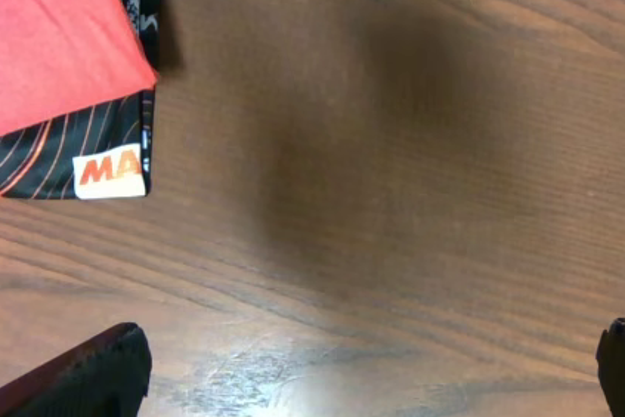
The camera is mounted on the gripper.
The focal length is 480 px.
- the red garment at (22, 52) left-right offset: left 13.8 cm
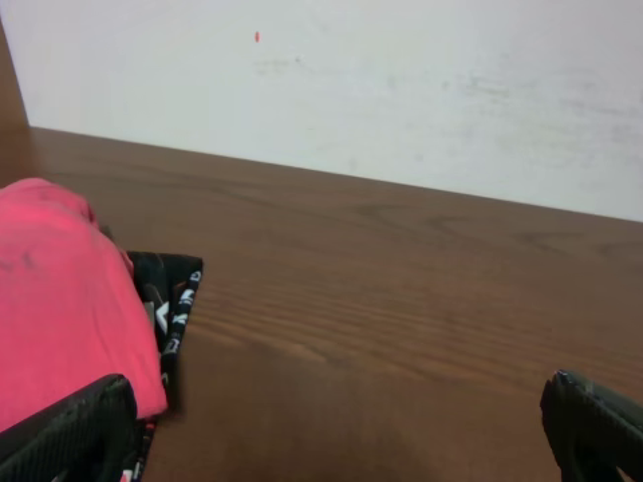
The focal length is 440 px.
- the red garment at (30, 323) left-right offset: left 16.3 cm
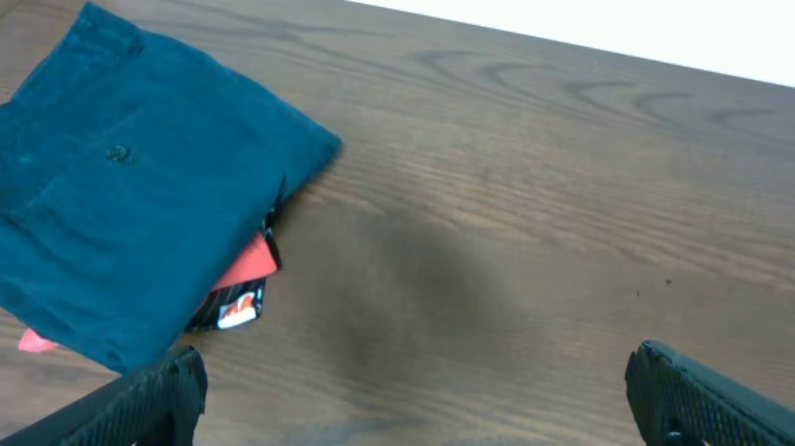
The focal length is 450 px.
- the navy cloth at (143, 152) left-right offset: left 21.0 cm
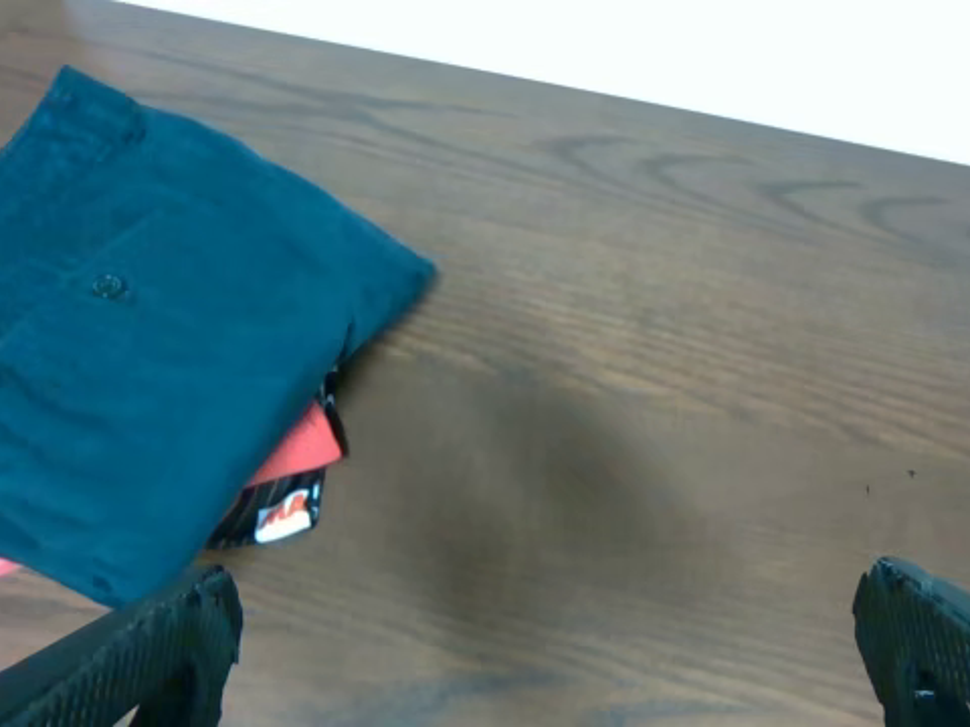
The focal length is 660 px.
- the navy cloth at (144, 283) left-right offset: left 21.3 cm
